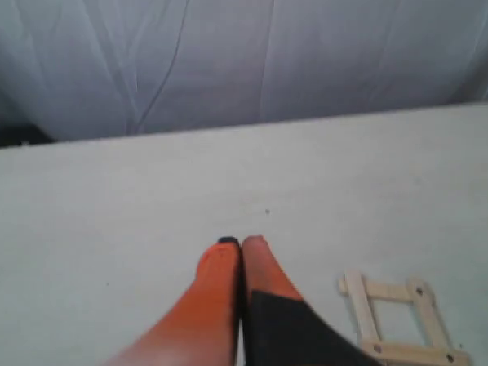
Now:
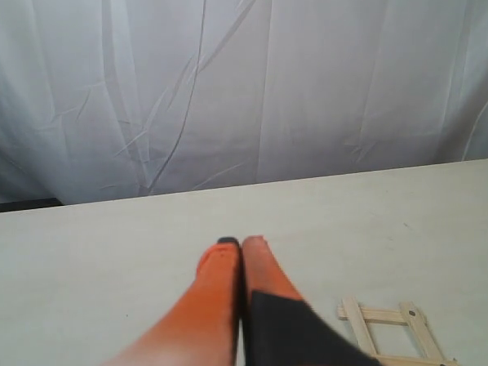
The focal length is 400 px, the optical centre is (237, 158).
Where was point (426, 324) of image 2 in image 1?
[434, 303]
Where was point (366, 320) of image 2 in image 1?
[369, 297]
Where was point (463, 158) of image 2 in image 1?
[483, 96]
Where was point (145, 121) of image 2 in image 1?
[131, 45]
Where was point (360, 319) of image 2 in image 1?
[362, 296]
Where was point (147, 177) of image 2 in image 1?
[136, 110]
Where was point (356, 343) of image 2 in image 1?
[356, 324]
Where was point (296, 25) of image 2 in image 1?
out of view
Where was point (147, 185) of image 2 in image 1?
[136, 120]
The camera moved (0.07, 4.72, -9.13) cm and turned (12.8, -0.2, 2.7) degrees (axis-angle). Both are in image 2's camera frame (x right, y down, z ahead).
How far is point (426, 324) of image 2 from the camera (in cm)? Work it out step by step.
In image 1: (434, 303)
Lens distortion: small
Corrected for the turn = (434, 303) rotated by (-12.8, 0.2, -2.7) degrees = (468, 404)
Shift in y = 404 - 324 = 80 px
Pixels from centre = 404 - 158 = 246 px
Depth = (focal length · move down - pixels from centre · move ahead) / shift = (400 · 4.72 - 246 · (-9.13)) / 80 = (1888 - (-2245.98)) / 80 = 4133.98 / 80 = 51.7 cm
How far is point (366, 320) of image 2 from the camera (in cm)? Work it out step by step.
In image 1: (369, 297)
Lens distortion: small
Corrected for the turn = (369, 297) rotated by (-12.8, 0.2, -2.7) degrees = (395, 400)
Shift in y = 400 - 320 = 80 px
Pixels from centre = 400 - 158 = 242 px
Depth = (focal length · move down - pixels from centre · move ahead) / shift = (400 · 4.72 - 242 · (-9.13)) / 80 = (1888 - (-2209.46)) / 80 = 4097.46 / 80 = 51.2 cm
